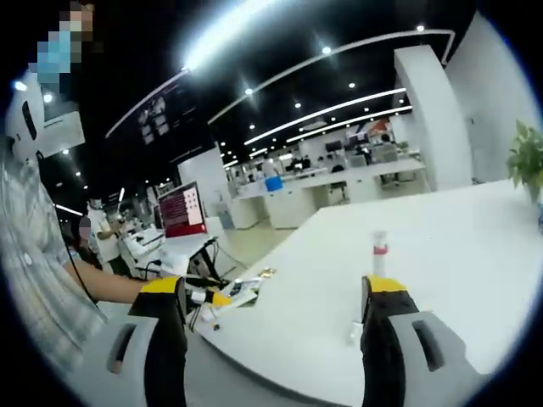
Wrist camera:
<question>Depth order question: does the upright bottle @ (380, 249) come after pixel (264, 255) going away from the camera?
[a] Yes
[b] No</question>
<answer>[b]</answer>
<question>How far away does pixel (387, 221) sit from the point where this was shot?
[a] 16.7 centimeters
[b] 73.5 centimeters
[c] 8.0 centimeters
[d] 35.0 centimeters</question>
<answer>[b]</answer>
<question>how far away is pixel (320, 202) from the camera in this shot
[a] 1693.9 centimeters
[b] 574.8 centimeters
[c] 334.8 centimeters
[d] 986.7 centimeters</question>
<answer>[c]</answer>
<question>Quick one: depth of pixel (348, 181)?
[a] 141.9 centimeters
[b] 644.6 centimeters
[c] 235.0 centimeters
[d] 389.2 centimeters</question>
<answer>[c]</answer>
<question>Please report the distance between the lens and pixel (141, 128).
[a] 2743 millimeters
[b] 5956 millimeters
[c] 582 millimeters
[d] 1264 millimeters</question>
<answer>[c]</answer>
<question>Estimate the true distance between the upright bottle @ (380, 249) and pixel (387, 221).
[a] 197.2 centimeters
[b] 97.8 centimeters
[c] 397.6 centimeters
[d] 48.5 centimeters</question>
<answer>[d]</answer>
